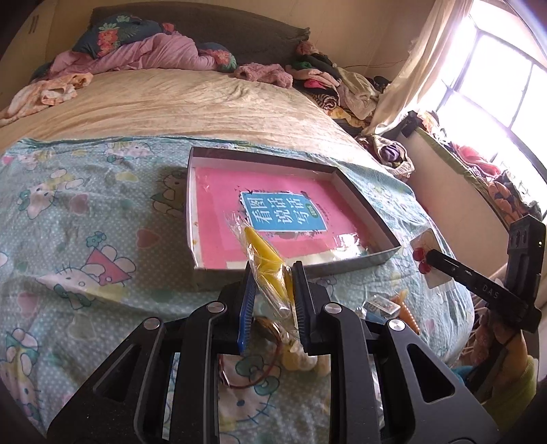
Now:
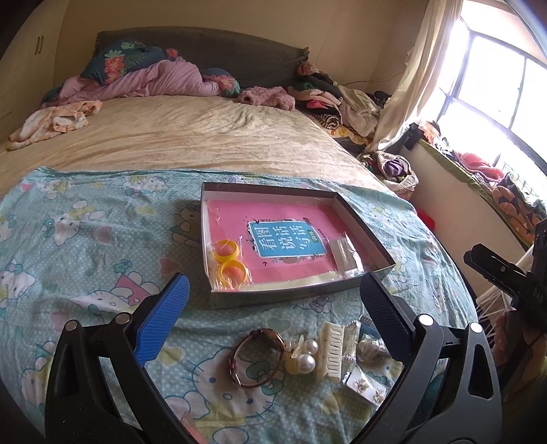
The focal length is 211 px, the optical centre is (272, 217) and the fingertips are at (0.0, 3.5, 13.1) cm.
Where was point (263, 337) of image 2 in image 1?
[256, 326]
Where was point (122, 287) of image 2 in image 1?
[94, 264]
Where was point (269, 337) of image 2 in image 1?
[264, 327]
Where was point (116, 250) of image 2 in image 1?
[90, 221]
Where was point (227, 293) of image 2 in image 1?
[213, 271]
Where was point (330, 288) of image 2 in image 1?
[331, 268]
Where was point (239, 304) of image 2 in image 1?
[227, 285]
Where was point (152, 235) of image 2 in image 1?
[131, 204]
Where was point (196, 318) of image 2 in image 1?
[176, 302]
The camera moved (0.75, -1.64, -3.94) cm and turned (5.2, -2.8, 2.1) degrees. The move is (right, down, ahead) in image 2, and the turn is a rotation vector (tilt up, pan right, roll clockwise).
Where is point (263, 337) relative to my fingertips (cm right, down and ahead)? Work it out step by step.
Same point in image 1: (256, 326)
Lens distortion: too large to triangulate
Depth by eye ≈ 20.5 cm
Right of the camera ≈ -1.0 cm
Down from the camera ≈ 13.2 cm
From the fingertips = (right, down, depth) - fingertips = (-1.0, 13.2, 20.5) - (0.0, 3.5, 13.1) = (-1.0, 9.7, 7.4) cm
Would closing now pinch that exact spot? no
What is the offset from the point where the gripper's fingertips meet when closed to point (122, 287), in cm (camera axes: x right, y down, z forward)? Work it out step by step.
Same point in image 1: (94, 264)
Lens distortion: too large to triangulate
Depth by eye ≈ 20.0 cm
Right of the camera ≈ -18.4 cm
Down from the camera ≈ 8.6 cm
From the fingertips = (right, down, depth) - fingertips = (-18.4, 8.6, 20.0) - (0.0, 3.5, 13.1) = (-18.4, 5.1, 6.9) cm
Would closing now pinch that exact spot? no
